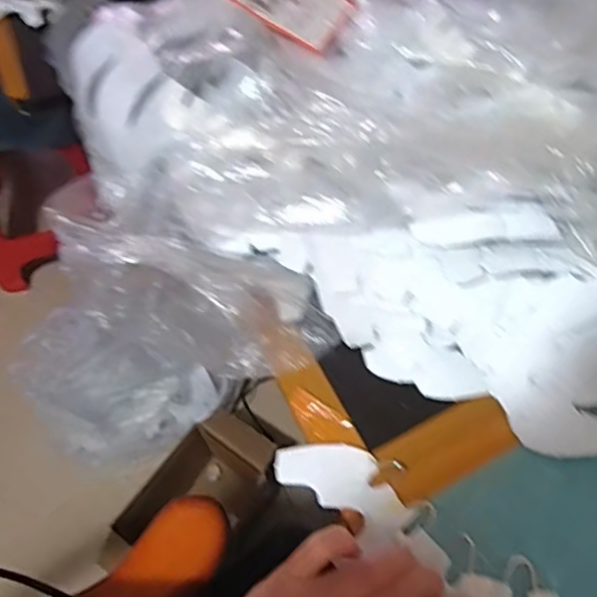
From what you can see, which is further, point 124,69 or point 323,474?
point 124,69

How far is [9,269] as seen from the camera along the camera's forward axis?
1.357 meters

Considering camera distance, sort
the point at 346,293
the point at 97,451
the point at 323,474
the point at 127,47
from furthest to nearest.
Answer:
the point at 97,451 → the point at 127,47 → the point at 346,293 → the point at 323,474

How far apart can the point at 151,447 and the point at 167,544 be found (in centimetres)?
70.2

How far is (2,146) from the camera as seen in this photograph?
1.099m

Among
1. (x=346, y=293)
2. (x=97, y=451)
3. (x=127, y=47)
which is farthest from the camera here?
(x=97, y=451)

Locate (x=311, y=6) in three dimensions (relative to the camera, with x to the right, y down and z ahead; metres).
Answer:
(0.012, -0.261, 0.504)

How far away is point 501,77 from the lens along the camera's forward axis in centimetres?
42.6

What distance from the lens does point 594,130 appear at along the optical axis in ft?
1.381

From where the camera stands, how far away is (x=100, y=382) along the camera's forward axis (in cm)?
109.8

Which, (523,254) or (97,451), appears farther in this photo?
(97,451)

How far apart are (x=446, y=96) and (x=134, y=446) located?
0.919m

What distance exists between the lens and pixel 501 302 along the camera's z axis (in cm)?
39.9

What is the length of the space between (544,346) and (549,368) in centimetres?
1.5

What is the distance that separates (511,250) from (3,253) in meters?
1.245

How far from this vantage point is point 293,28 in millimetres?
486

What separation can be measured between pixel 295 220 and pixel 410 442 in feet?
0.544

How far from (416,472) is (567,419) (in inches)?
4.26

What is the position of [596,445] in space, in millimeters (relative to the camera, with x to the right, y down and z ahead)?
(194, 95, 367)

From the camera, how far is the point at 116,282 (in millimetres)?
431

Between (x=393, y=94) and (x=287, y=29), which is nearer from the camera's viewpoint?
(x=393, y=94)

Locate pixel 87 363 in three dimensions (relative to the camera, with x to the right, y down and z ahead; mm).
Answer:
(-379, 115, 1093)

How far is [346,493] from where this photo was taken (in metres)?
0.371
